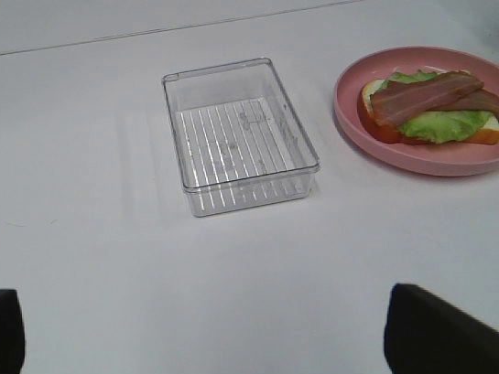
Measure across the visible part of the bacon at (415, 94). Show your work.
Actual size ~ 11.5 cm
Edge pixels: (373, 113), (465, 73)
Apparent size = sqrt((465 - 373)**2 + (113 - 73)**2) = 100 px
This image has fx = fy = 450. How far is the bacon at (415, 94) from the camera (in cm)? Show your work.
Depth = focal length * actual size / apparent size = 450 * 11.5 / 100 = 51.8 cm
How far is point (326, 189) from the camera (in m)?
0.472
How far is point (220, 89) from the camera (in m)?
0.561
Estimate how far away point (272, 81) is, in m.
0.533
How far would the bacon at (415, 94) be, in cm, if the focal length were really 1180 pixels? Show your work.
Depth = focal length * actual size / apparent size = 1180 * 11.5 / 100 = 135.7 cm
